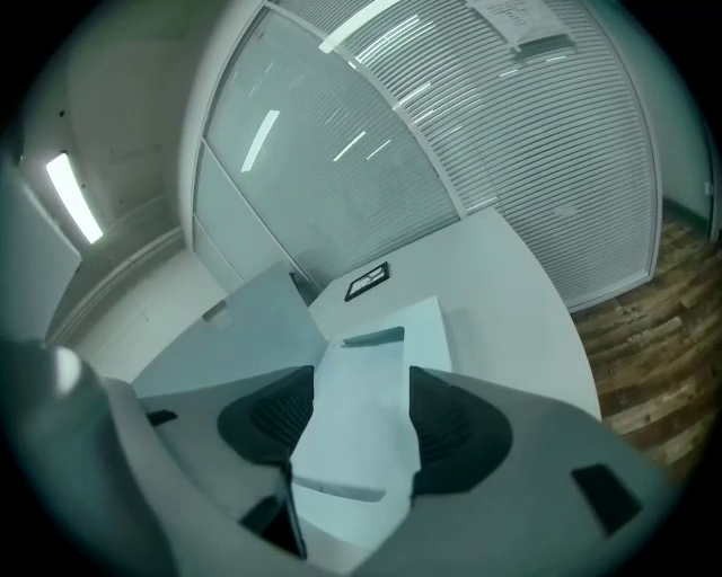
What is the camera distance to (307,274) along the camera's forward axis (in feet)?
4.110

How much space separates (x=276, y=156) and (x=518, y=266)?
114.8 cm

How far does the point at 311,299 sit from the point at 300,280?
194 millimetres

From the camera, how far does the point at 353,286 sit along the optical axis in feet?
2.460

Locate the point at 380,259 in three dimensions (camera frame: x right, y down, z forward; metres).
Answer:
(0.103, -0.135, 0.847)

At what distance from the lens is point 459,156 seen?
1.613ft

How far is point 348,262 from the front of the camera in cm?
102.2

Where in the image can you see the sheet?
(364, 446)

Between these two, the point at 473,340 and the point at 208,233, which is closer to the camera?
the point at 473,340

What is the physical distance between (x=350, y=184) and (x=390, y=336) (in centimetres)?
71.9

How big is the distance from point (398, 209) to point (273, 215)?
83.6 cm

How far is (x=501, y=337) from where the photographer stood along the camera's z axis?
0.640ft

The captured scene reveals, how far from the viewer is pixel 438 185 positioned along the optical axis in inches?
23.20

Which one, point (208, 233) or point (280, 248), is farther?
point (208, 233)

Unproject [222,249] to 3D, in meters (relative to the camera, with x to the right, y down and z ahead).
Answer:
(-1.581, -0.426, 1.631)

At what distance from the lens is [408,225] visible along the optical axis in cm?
74.4

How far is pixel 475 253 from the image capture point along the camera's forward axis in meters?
0.388

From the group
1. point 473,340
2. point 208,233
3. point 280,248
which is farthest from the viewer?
point 208,233
